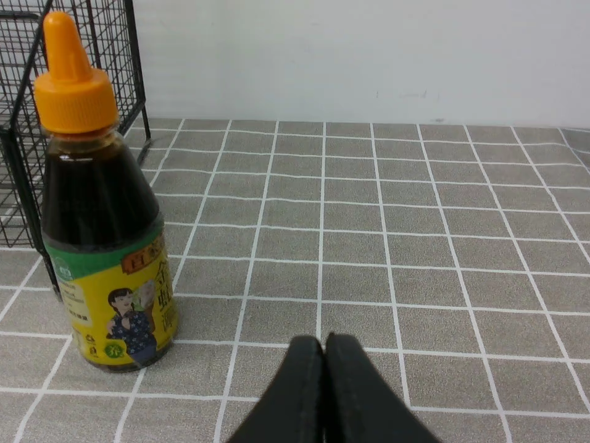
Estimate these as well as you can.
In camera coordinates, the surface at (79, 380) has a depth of 0.304 meters.
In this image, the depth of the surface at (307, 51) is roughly 0.539 meters.
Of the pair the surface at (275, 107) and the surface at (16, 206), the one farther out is the surface at (275, 107).
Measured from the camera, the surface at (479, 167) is 0.514 meters away.
